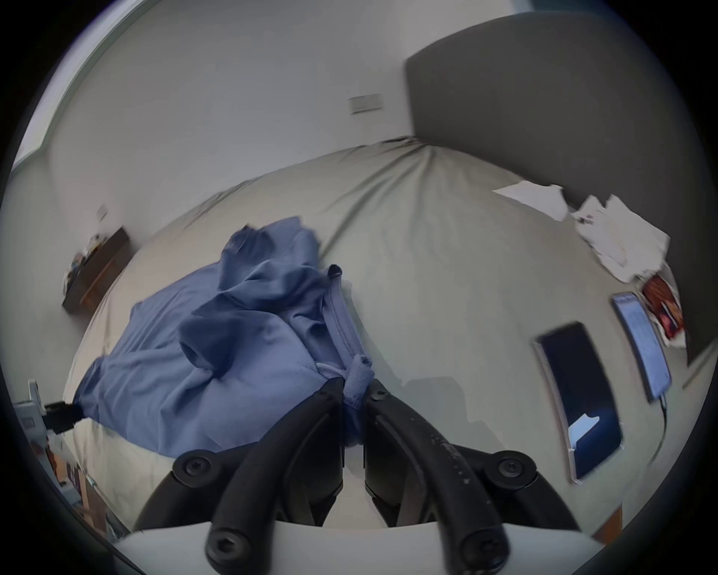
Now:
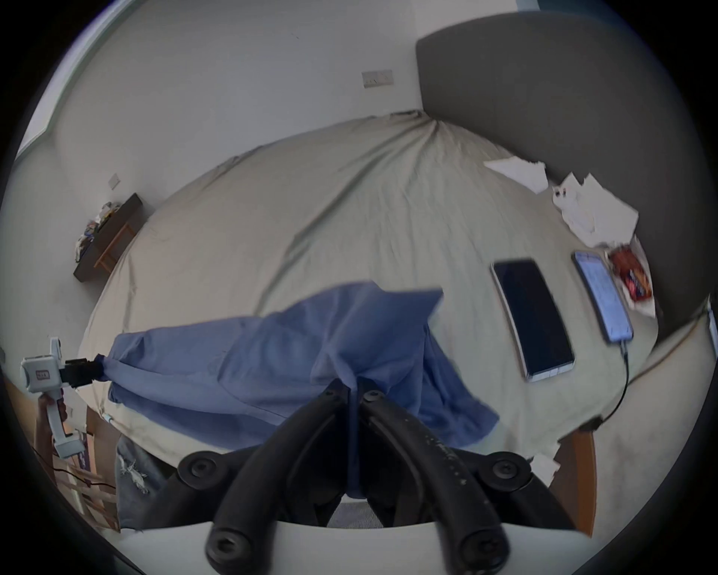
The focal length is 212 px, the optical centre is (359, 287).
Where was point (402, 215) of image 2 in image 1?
[411, 268]
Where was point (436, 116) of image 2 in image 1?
[431, 141]
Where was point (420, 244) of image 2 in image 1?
[439, 313]
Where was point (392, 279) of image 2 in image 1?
[405, 373]
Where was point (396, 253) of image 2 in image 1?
[408, 330]
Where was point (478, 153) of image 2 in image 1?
[484, 179]
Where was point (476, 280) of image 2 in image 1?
[519, 363]
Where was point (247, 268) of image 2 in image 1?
hidden
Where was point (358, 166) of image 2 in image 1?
[350, 201]
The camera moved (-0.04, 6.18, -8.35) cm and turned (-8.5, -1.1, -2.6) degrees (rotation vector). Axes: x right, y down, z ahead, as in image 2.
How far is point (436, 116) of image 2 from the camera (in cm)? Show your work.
In image 1: (431, 141)
Lens distortion: too large to triangulate
Depth by eye ≈ 82.9 cm
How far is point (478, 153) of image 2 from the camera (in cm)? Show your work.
In image 1: (484, 179)
Lens distortion: too large to triangulate
Depth by eye ≈ 47.6 cm
